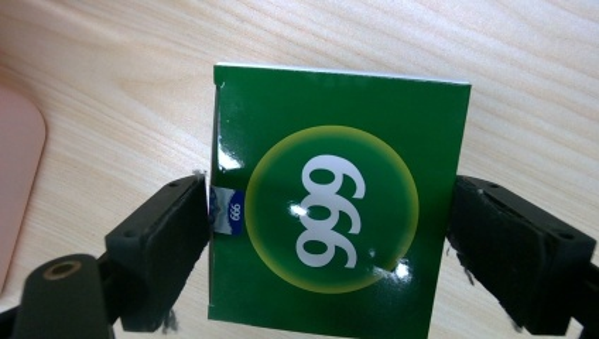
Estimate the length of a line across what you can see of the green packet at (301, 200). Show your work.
Physical span ≈ 6.7 cm
Opposite edges: (210, 194), (448, 211)
Apparent span = √((448 − 210)² + (211 − 194)²) = 239 px
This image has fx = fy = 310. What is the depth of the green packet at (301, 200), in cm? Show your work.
Distance from the camera = focal length × physical span / apparent span = 310 × 6.7 / 239 = 8.7 cm
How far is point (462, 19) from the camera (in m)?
0.152
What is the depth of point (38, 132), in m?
0.169
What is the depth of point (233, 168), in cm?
8.6
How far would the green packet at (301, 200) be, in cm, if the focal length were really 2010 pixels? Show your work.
Distance from the camera = focal length × physical span / apparent span = 2010 × 6.7 / 239 = 56.3 cm
